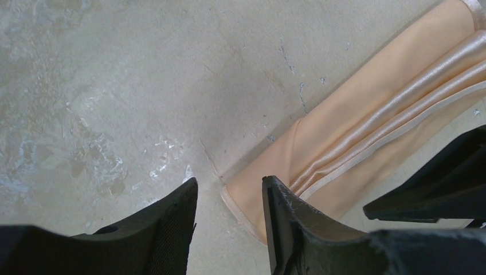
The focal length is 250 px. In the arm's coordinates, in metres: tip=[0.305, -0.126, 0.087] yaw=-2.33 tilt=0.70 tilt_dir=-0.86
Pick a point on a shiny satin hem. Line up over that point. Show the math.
Shiny satin hem: pixel (380, 143)
Where the gripper would land: (230, 156)
Error right in the image ≈ 0.128 m
Error up in the image ≈ 0.014 m
Image right, in the arm's axes = (cos(yaw), sin(yaw)) = (cos(-2.33), sin(-2.33)) = (-0.688, -0.725)
Image up, in the arm's axes = (-sin(yaw), cos(yaw)) = (0.725, -0.688)
Move = error right · image right + error up · image up = 0.128 · (-0.688, -0.725) + 0.014 · (0.725, -0.688) = (-0.078, -0.102) m
Target = tip + move = (0.305, -0.126) + (-0.078, -0.102) = (0.227, -0.228) m
Distance to move = √((-0.078)² + (-0.102)²) = 0.128 m
Lined up before the move (within 0.02 m)? 0.128 ≥ 0.02, so no
